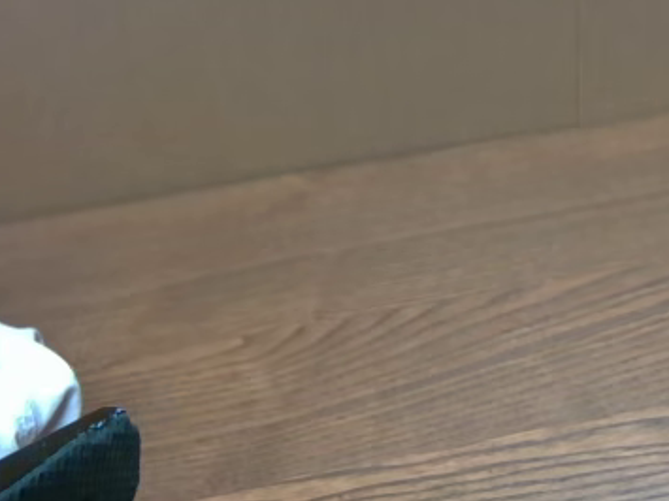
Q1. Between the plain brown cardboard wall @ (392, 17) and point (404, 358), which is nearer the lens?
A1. point (404, 358)

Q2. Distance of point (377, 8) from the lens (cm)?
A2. 54.4 cm

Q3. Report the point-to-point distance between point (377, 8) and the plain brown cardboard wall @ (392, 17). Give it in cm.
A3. 1.6 cm

